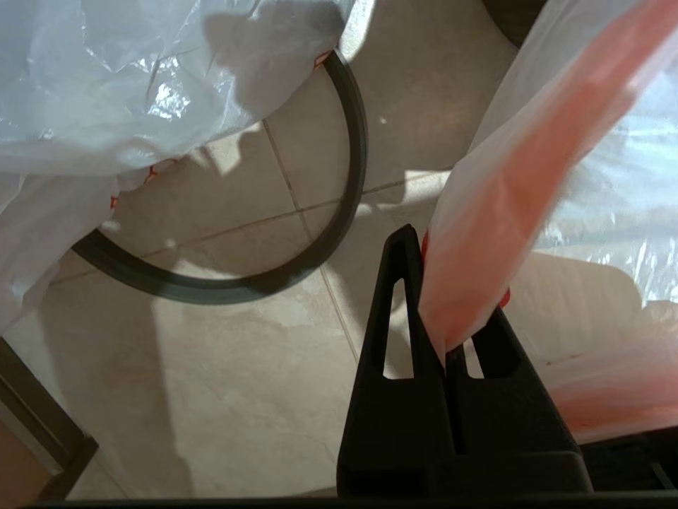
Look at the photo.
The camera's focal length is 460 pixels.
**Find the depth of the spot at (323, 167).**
37.2 cm

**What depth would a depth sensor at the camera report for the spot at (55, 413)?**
48.2 cm

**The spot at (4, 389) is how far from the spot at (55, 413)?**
5.7 cm

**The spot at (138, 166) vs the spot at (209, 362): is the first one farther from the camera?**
No

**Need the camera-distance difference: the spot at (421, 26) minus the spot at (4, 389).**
-11.5 cm

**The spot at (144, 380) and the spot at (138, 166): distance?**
27.2 cm

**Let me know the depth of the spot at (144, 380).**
47.4 cm

